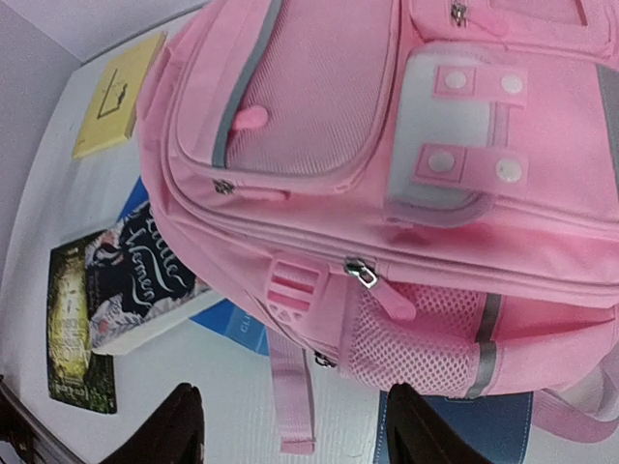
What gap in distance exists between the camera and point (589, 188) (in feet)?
0.426

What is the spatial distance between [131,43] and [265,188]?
1.843 feet

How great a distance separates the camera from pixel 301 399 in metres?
0.235

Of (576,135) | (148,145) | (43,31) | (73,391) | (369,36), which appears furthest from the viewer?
(43,31)

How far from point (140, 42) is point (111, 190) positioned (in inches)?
11.52

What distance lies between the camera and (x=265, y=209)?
0.191 m

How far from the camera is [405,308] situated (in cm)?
16.5

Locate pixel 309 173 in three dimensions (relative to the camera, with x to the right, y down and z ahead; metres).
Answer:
(0.004, -0.033, 0.182)

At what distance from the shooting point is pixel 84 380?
1.015ft

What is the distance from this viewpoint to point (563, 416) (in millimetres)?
162

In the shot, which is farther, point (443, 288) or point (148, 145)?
point (148, 145)

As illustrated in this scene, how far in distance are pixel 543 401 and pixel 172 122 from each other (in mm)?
338

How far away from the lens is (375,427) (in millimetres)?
210

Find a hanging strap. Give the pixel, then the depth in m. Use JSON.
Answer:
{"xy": [291, 391], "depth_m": 0.240}

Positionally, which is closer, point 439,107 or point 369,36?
point 439,107

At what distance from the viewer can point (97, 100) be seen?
464 mm

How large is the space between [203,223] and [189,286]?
6.9cm

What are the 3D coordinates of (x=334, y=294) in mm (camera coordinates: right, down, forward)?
(17, 34, 181)
